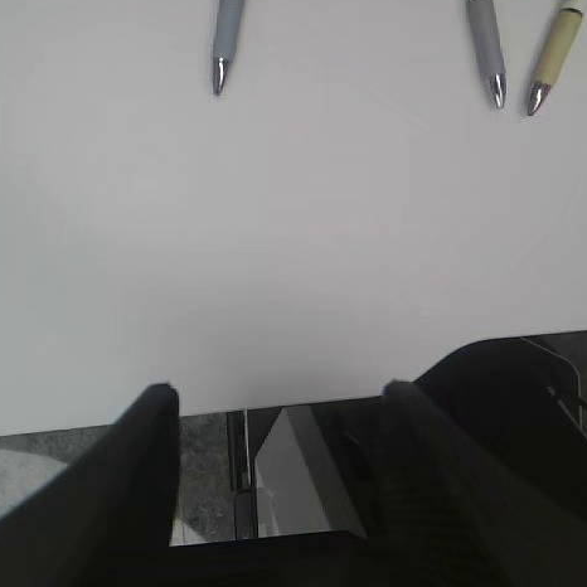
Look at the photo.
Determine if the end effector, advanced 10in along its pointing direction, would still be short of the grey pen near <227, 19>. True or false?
False.
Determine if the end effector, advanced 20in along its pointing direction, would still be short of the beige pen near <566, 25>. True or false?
False.
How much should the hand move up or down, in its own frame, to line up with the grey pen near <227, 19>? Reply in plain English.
The up/down move of the end effector in its own frame that lines it up with the grey pen near <227, 19> is 3.0in up.
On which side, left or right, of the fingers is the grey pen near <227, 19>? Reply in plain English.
Aligning the TCP with the grey pen near <227, 19> requires a shift to the left.
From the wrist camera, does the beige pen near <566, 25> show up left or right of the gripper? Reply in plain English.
With the gripper as reference, the beige pen near <566, 25> sits to the right.
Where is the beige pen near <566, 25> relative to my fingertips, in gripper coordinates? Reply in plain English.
In the end effector's own frame, reaching the beige pen near <566, 25> takes a move of 5.7in to the right, 2.8in up and 9.2in forward.
